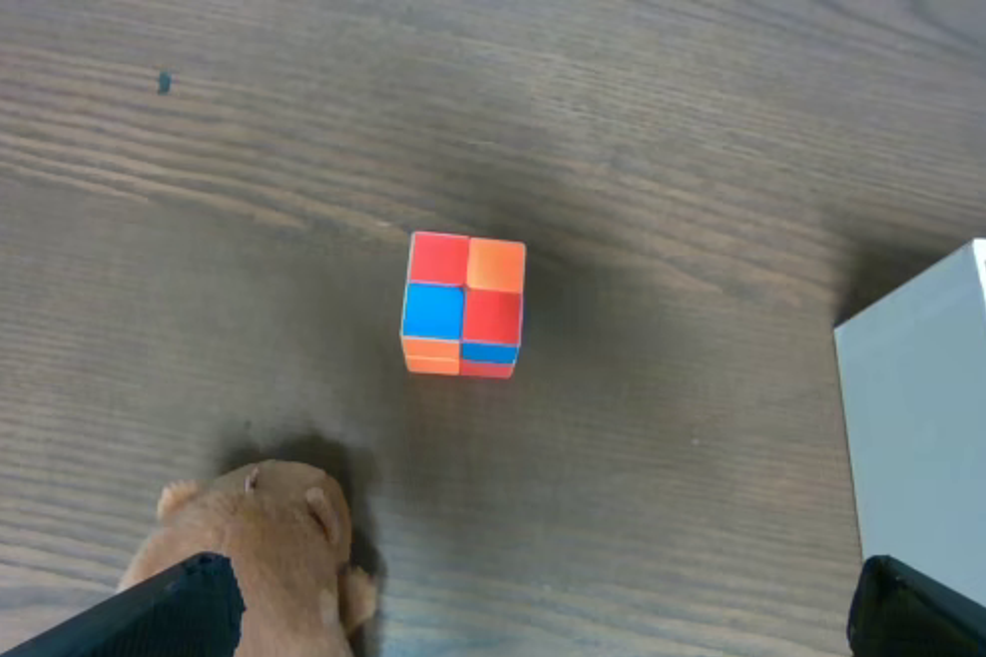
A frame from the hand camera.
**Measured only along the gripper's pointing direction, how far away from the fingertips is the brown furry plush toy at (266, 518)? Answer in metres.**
0.10 metres

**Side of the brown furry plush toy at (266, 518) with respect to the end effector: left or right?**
left

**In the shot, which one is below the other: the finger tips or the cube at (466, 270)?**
the finger tips

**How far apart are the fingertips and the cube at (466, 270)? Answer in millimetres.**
198 millimetres

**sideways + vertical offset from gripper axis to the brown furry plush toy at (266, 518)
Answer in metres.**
0.09 metres left; 0.07 metres down

